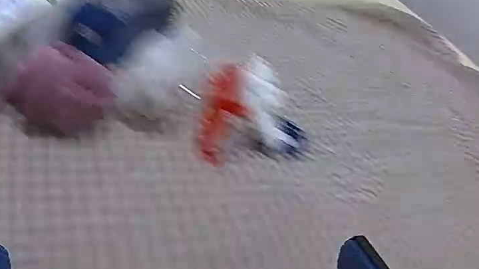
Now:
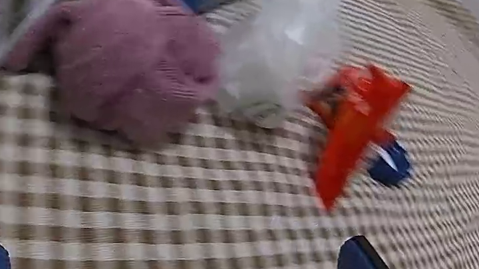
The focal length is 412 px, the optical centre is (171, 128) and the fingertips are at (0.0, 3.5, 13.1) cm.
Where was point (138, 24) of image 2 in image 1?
[57, 69]
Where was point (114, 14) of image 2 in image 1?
[45, 66]
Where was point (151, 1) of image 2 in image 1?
[65, 57]
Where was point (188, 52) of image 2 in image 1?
[92, 82]
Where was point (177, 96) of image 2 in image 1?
[84, 103]
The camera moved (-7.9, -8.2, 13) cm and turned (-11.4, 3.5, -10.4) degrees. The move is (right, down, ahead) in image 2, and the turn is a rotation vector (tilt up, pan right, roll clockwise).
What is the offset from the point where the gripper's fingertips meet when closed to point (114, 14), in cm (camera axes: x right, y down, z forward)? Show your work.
Match in image 1: (45, 66)
Lens distortion: too large to triangulate
Depth by eye ≈ 15.4 cm
Right of the camera ≈ -2.2 cm
Down from the camera ≈ -4.4 cm
Offset = (right, down, depth) - fingertips = (-2.2, -4.4, 15.4) - (0.0, 3.5, 13.1) = (-2.2, -7.9, 2.3) cm
Between the fingers? no
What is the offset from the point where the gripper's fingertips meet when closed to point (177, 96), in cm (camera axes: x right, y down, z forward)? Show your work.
Match in image 1: (84, 103)
Lens distortion: small
With the camera's turn undone = (84, 103) rotated by (11.4, -3.5, 10.4) degrees = (68, -1)
Shift in x = 68 - 177 = -109 px
Pixels from centre = 68 - 171 = -103 px
Depth = (focal length × move right - pixels from centre × move ahead) / shift = (412 × (-7.9) - (-103) × 13) / (-109) = (-3254.8 - (-1339)) / (-109) = -1915.8 / (-109) = 17.6 cm
Right of the camera = (x - centre x) × depth / focal length = (177 - 171) × 17.6 / 412 = 0.3 cm
Down from the camera = (y - centre y) × depth / focal length = (96 - 128) × 17.6 / 412 = -1.4 cm
Offset = (right, down, depth) - fingertips = (0.3, -1.4, 17.6) - (0.0, 3.5, 13.1) = (0.3, -4.9, 4.5) cm
Between the fingers? no
